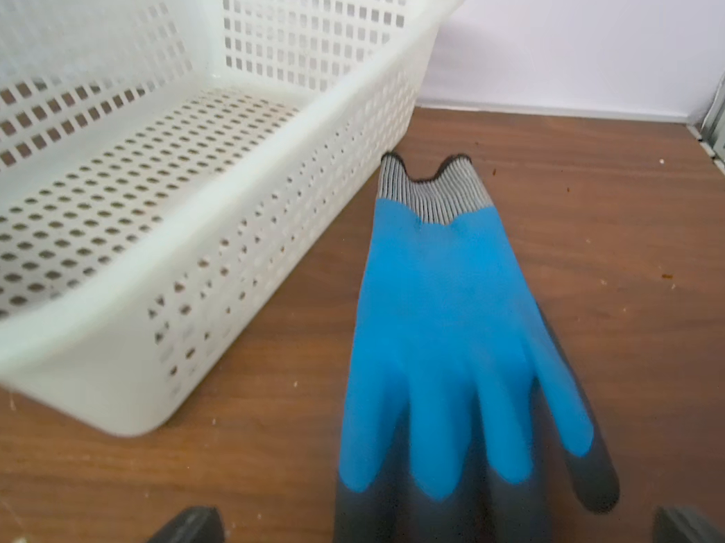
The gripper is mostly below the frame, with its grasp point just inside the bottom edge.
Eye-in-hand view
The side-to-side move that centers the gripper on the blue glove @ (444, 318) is 0.7 inches to the right.
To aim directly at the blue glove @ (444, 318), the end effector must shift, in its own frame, down.
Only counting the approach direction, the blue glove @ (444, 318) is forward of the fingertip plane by 4.8 inches.
